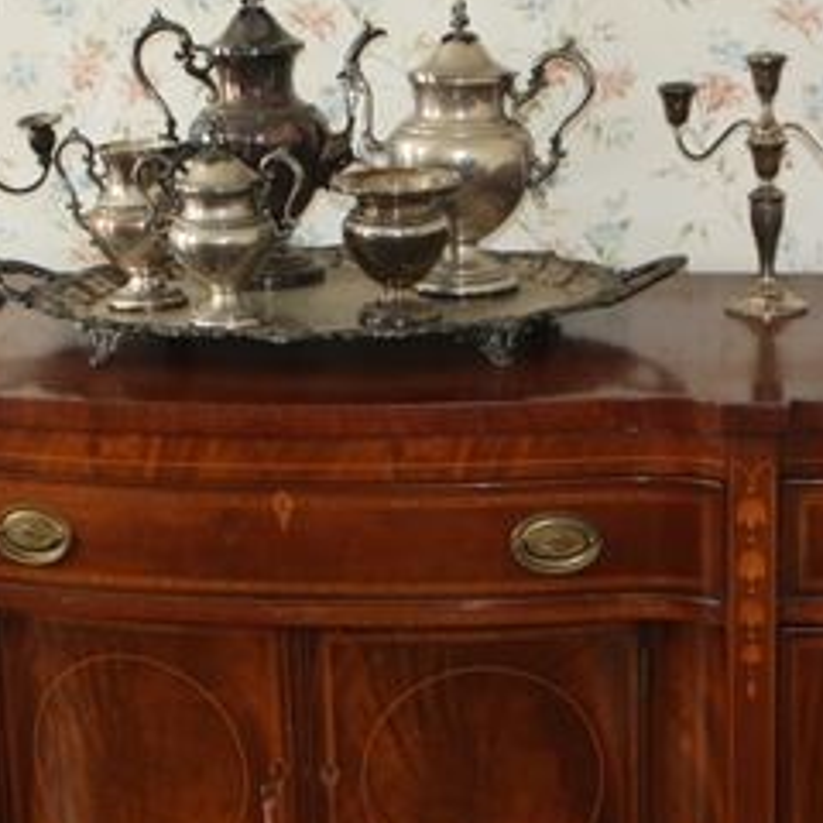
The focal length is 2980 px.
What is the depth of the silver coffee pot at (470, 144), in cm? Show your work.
Opposite edges: (459, 0), (459, 298)
Actual size: about 27.9 cm
Size in pixels = 298 - 0 = 298 px
Distance from the camera = focal length * actual size / size in pixels = 2980 * 27.9 / 298 = 279.0 cm
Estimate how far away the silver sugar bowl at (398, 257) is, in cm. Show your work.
Opposite edges: (397, 164), (397, 329)
Actual size: about 14.7 cm
Size in pixels = 329 - 164 = 165 px
Distance from the camera = focal length * actual size / size in pixels = 2980 * 14.7 / 165 = 265.5 cm
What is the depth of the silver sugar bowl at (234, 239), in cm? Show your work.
Opposite edges: (240, 155), (197, 328)
Actual size: about 16.0 cm
Size in pixels = sqrt((240 - 197)^2 + (328 - 155)^2) = 178 px
Distance from the camera = focal length * actual size / size in pixels = 2980 * 16.0 / 178 = 267.9 cm
